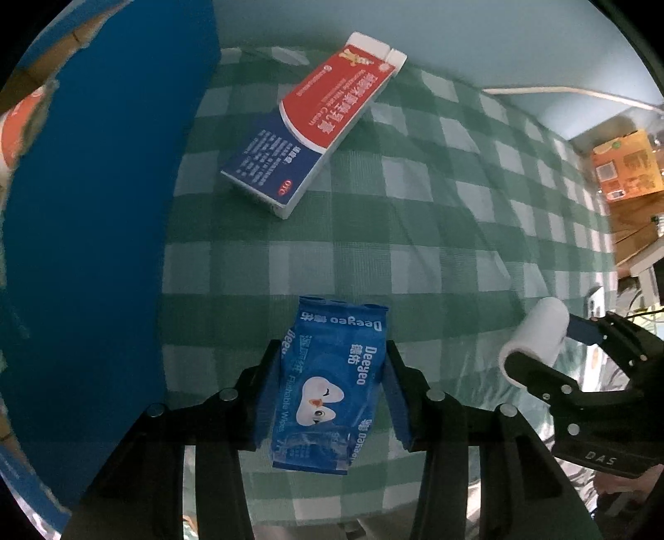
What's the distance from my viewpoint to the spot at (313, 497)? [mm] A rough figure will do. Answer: 138
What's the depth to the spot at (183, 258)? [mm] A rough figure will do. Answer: 144
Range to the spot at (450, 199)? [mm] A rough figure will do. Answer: 162
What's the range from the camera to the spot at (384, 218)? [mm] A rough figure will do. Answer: 157
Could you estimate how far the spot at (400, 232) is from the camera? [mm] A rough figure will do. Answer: 157
